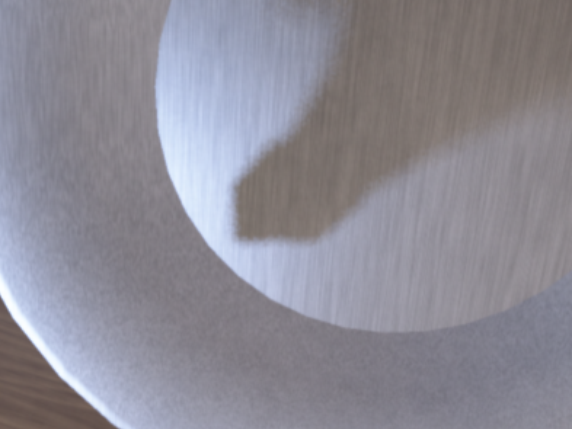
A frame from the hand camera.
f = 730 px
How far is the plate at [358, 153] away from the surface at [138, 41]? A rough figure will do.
6 centimetres.
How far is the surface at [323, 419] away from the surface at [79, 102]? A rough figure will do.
11 centimetres.
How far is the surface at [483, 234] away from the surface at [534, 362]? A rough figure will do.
4 centimetres.
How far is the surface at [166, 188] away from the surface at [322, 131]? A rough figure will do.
4 centimetres.
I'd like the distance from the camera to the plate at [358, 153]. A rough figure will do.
19 centimetres.
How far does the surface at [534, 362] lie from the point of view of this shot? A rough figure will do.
21 centimetres.
